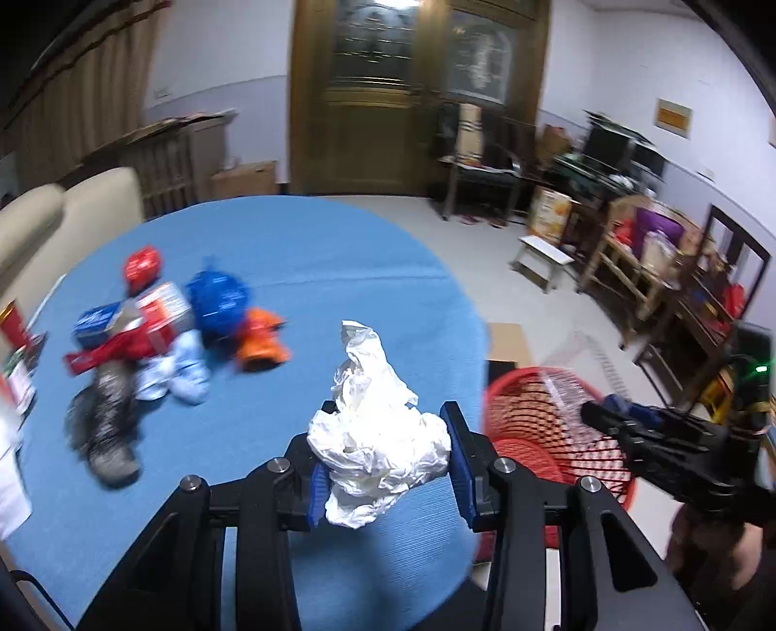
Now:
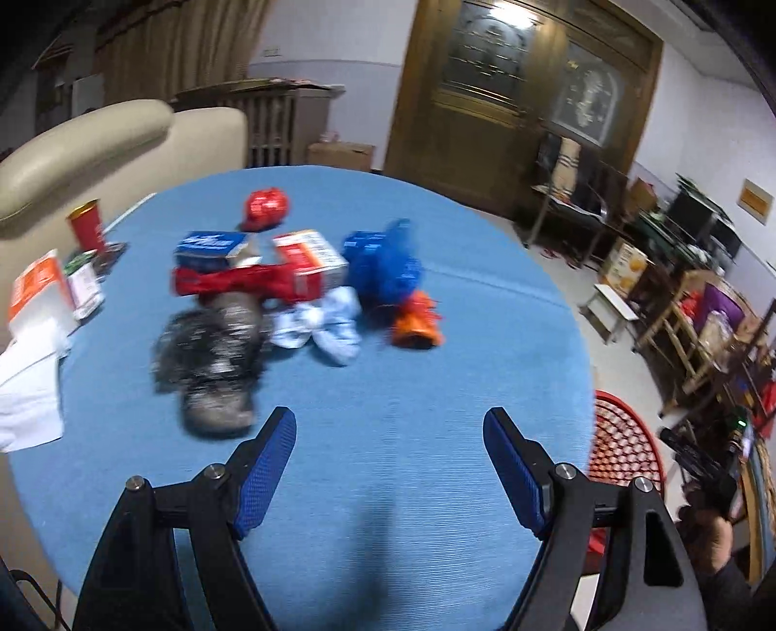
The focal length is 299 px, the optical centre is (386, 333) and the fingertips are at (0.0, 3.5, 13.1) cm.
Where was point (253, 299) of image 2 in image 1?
[123, 363]
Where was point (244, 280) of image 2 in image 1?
[113, 350]
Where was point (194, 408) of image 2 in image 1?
[94, 467]
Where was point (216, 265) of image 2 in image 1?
[102, 338]
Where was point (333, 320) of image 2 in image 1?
[180, 365]
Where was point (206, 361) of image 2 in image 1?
[94, 426]
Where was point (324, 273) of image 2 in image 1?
[171, 323]
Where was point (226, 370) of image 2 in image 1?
[107, 431]
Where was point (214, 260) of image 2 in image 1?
[99, 335]
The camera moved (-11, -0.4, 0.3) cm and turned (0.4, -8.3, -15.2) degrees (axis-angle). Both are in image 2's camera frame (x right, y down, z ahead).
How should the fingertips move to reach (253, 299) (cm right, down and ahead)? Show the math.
Match in image 1: (123, 363)
Lens distortion: too large to triangulate
Estimated depth ≈ 22.1 cm
Right of the camera ≈ -10.6 cm
Down from the camera ≈ -2.7 cm
From the fingertips = (right, down, depth) − fingertips = (-10.6, -2.7, 22.1) − (0.0, 3.5, 13.1) = (-10.6, -6.2, 9.0) cm
Is that point where the fingertips would close? no
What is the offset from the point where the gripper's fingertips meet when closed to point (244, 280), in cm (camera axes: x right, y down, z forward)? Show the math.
Match in image 1: (113, 350)
Lens distortion: too large to triangulate
Estimated depth ≈ 23.0 cm
Right of the camera ≈ -12.0 cm
Down from the camera ≈ -4.5 cm
From the fingertips = (right, down, depth) − fingertips = (-12.0, -4.5, 23.0) − (0.0, 3.5, 13.1) = (-12.0, -8.0, 9.9) cm
Is that point where the fingertips would close? no
